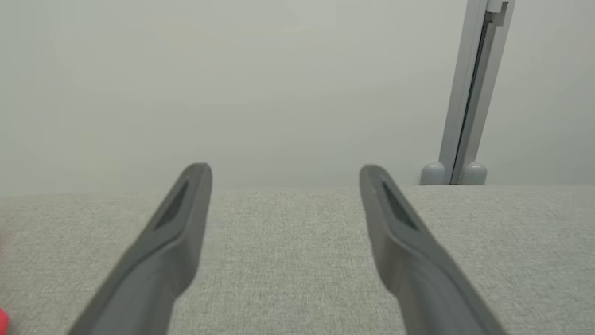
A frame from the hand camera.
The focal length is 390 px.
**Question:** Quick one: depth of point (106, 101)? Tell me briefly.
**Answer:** The range from the camera to point (106, 101) is 62.3 centimeters.

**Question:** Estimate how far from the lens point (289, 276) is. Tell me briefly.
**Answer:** Relative to the camera, point (289, 276) sits at a depth of 26.3 centimeters.

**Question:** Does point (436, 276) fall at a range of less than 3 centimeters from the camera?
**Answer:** no

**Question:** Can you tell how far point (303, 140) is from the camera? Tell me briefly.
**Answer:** The camera is separated from point (303, 140) by 65.3 centimeters.

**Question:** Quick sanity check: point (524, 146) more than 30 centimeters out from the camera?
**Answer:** yes

